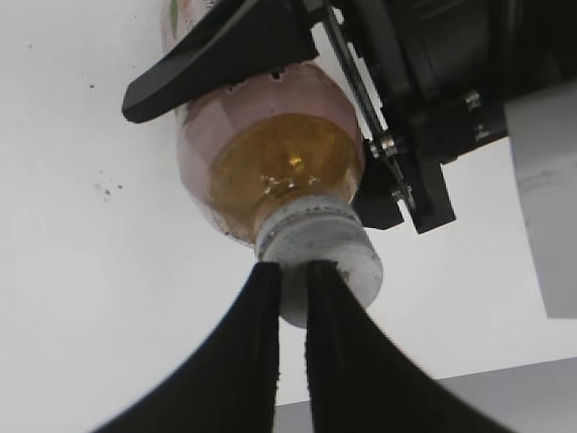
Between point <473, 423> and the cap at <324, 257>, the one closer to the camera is point <473, 423>.
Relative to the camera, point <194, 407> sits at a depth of 6.6 cm.
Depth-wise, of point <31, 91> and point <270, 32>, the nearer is point <270, 32>.
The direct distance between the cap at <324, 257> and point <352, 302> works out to 2.0 cm.
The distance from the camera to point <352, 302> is 9.6 cm.
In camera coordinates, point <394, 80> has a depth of 14.2 cm.
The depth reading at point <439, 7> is 13.6 cm.
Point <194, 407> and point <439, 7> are 12.2 cm apart.
